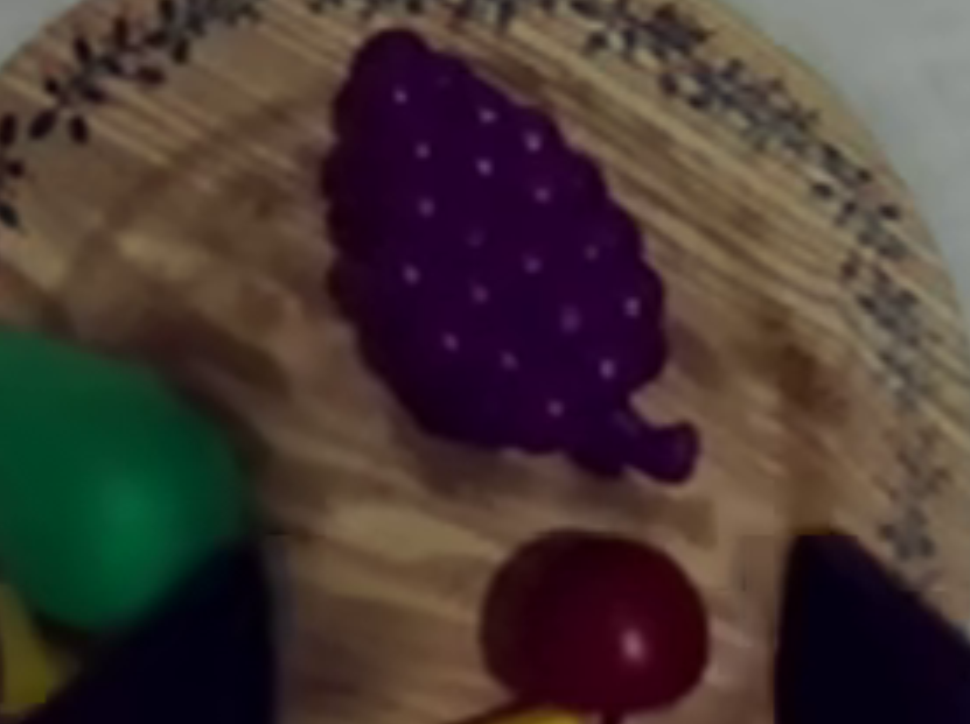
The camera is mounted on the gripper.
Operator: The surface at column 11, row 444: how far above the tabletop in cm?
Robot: 4.8 centimetres
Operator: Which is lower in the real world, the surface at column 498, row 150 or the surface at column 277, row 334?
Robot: the surface at column 277, row 334
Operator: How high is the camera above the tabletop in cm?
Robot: 36.8 centimetres
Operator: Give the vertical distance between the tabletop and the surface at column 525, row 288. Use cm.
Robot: 5.1 centimetres
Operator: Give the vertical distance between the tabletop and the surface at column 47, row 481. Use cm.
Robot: 5.4 centimetres
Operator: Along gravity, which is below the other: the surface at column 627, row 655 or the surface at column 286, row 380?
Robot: the surface at column 286, row 380
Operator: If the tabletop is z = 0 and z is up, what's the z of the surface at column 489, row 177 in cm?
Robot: 4.6 centimetres
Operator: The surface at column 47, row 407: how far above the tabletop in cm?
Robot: 5.0 centimetres
